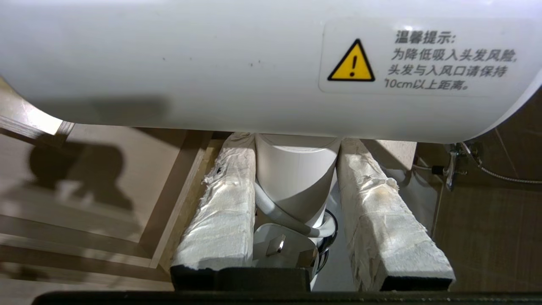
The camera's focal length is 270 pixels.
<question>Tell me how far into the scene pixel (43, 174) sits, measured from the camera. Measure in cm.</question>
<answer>53.0 centimeters</answer>
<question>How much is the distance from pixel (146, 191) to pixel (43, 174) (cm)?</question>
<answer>19.9 centimeters</answer>
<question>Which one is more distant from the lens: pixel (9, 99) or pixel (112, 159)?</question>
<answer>pixel (112, 159)</answer>
